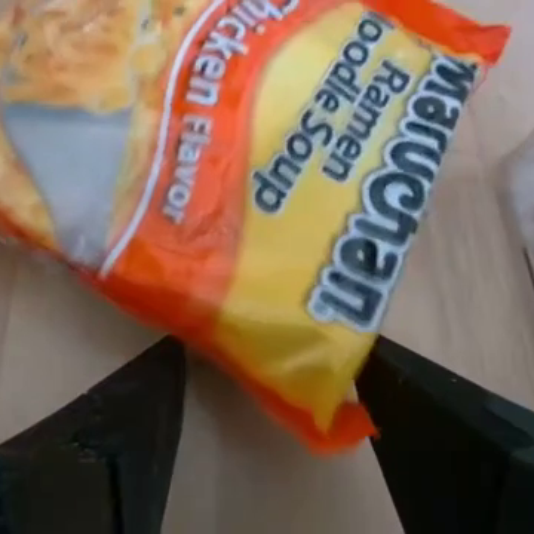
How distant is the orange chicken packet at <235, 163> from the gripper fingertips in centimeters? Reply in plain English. The orange chicken packet at <235, 163> lies roughly 4.2 cm from the fingertips.
